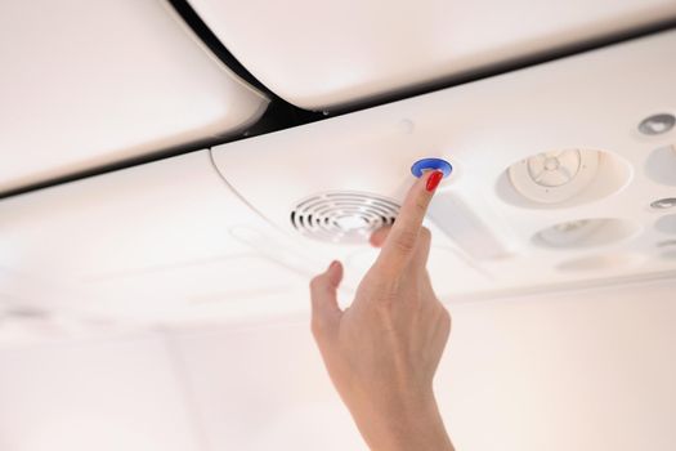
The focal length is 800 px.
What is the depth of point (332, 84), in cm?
43.7
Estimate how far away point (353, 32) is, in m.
0.398
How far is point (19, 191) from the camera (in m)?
0.542
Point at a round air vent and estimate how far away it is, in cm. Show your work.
Location: (563, 178)
Endpoints: (496, 187), (631, 169)
Span in the image = √((631 − 496)² + (187 − 169)²) = 136 px
Actual span ≈ 8.8 cm
Depth = focal length × actual span ÷ span in the image = 800 × 8.8 ÷ 136 = 51.8 cm
